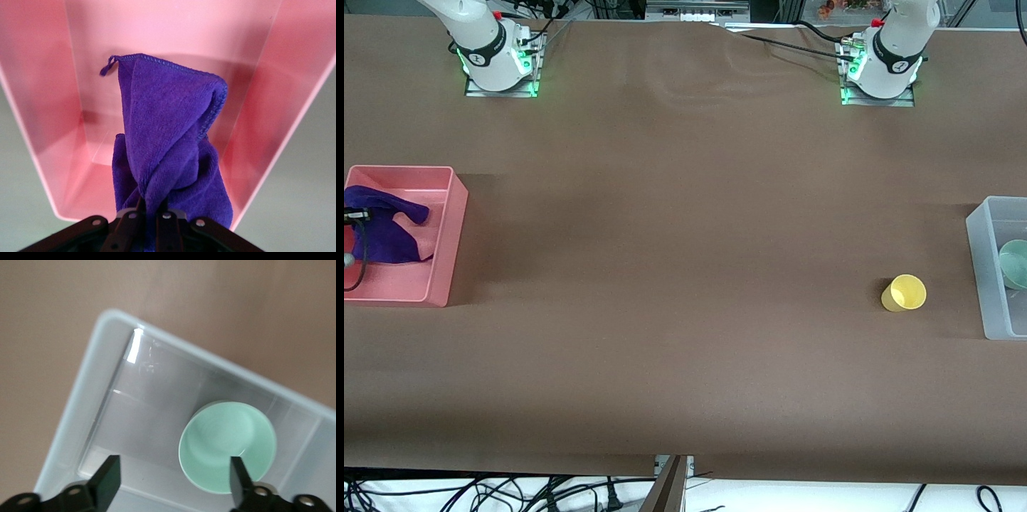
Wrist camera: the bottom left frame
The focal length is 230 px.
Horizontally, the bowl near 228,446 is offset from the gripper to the right.
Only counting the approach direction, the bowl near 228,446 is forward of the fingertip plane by 15.5 cm.
